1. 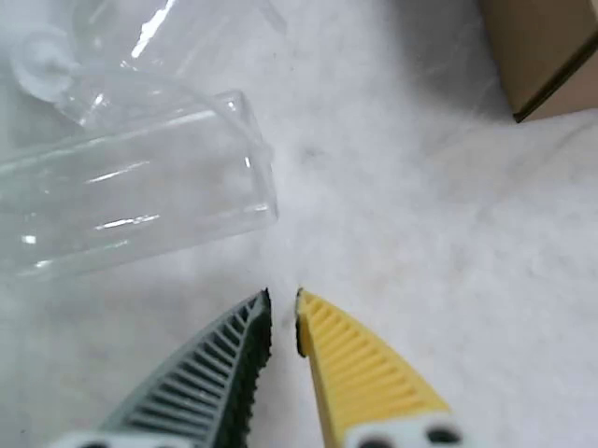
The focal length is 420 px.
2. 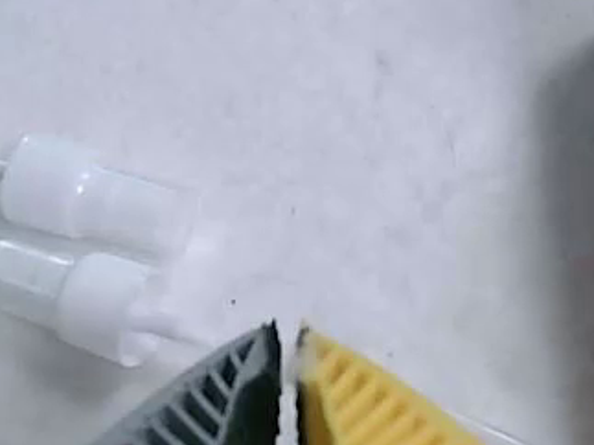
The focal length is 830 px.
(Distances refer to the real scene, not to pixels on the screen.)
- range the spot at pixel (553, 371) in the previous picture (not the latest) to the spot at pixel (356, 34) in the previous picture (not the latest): 147 mm
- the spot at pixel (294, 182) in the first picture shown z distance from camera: 168 mm
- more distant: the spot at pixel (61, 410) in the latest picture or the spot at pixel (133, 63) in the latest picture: the spot at pixel (133, 63) in the latest picture
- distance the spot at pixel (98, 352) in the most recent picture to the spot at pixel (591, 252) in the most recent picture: 145 mm
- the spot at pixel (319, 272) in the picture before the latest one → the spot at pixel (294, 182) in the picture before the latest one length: 37 mm
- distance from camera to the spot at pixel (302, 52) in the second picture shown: 287 mm
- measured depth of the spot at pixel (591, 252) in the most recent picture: 245 mm
